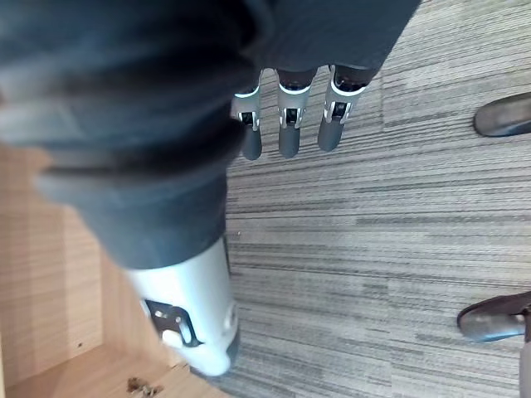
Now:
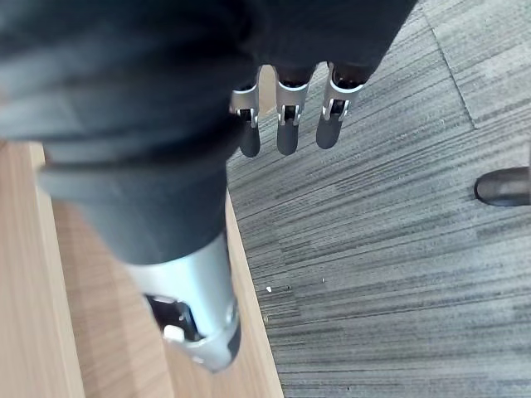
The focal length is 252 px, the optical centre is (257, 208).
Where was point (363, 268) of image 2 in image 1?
[270, 229]
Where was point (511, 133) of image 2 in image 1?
[408, 143]
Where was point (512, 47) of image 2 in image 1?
[436, 63]
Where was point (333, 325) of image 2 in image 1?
[237, 270]
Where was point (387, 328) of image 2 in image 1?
[274, 280]
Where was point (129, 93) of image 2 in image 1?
on the gripper
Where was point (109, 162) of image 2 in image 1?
on the gripper
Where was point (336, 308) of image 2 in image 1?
[242, 258]
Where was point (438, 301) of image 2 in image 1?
[314, 267]
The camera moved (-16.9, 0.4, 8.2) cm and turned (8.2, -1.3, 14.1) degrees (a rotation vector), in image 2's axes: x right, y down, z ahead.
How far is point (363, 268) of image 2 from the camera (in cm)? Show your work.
Same point in image 1: (270, 229)
Lens distortion: small
With the camera's turn undone = (270, 229) rotated by (-8.2, 1.3, -14.1) degrees = (285, 261)
Parallax in x = 285 - 363 = -78 px
Pixels from centre = 285 - 257 = 28 px
Depth = (focal length * move right - pixels from centre * move ahead) / parallax = (252 * (-16.9) - 28 * 8.2) / (-78) = (-4258.8 - 229.6) / (-78) = -4488.4 / (-78) = 57.5 cm
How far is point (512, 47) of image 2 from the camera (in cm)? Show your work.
Same point in image 1: (436, 63)
Lens distortion: too large to triangulate
Estimated depth ≈ 44.1 cm
